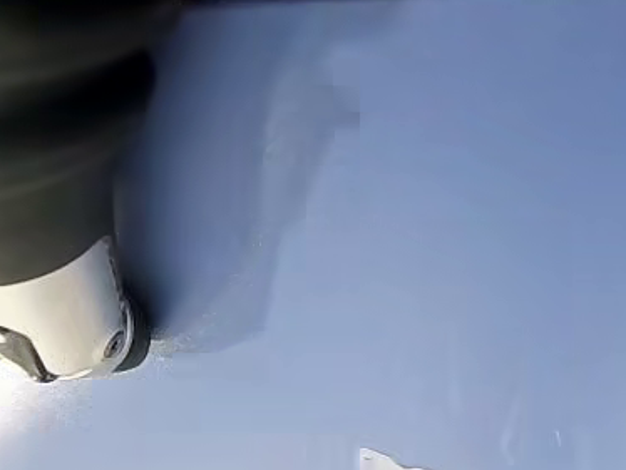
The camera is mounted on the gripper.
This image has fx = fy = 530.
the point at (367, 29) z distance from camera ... 7.9 cm
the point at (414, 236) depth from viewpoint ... 10.3 cm
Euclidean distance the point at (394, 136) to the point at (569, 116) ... 2.6 cm
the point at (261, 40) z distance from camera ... 7.7 cm
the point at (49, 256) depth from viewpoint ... 9.1 cm
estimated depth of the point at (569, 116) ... 8.8 cm
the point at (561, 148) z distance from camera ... 9.1 cm
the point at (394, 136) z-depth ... 9.1 cm
